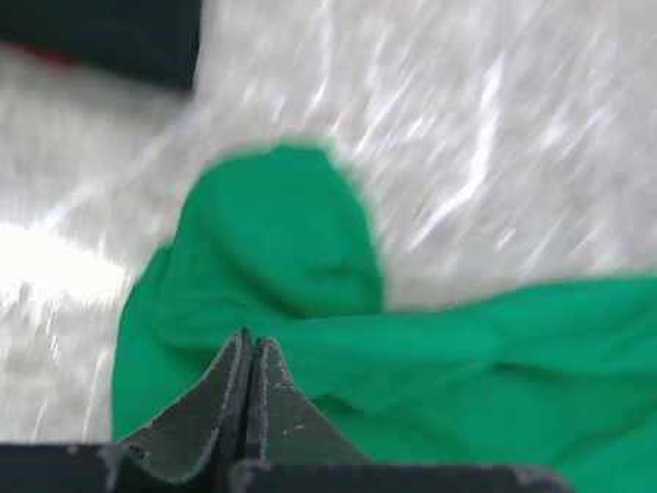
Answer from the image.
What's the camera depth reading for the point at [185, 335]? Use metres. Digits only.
0.294

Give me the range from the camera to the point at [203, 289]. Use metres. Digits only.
0.303

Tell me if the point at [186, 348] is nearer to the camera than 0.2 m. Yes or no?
No.

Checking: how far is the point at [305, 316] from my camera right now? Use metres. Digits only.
0.319

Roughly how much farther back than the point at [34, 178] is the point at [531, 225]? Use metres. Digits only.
0.126

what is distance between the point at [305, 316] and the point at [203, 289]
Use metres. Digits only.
0.059

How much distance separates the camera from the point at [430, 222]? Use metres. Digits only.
0.381

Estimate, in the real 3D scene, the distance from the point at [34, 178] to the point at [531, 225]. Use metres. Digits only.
0.320

